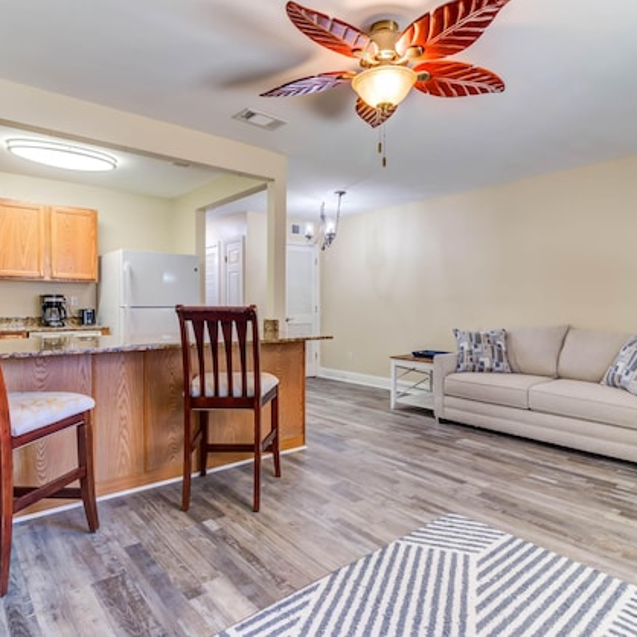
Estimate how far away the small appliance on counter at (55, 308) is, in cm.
463.7
